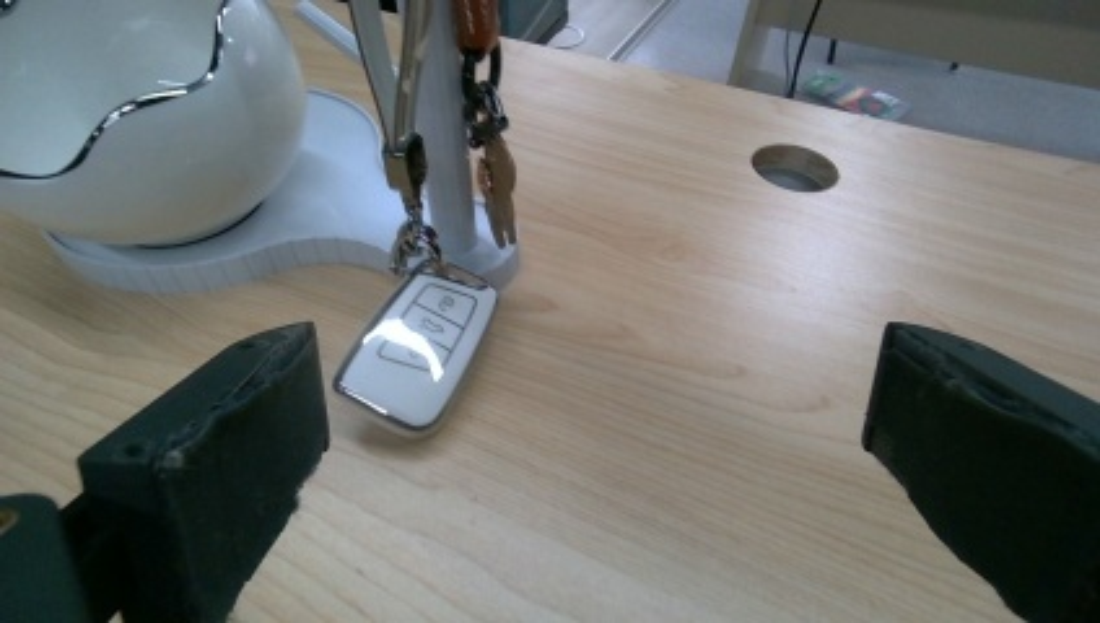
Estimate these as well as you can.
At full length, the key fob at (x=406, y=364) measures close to 6.5 centimeters.
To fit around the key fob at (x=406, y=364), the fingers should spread 3.8 centimeters.
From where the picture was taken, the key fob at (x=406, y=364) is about 19.6 centimeters away.
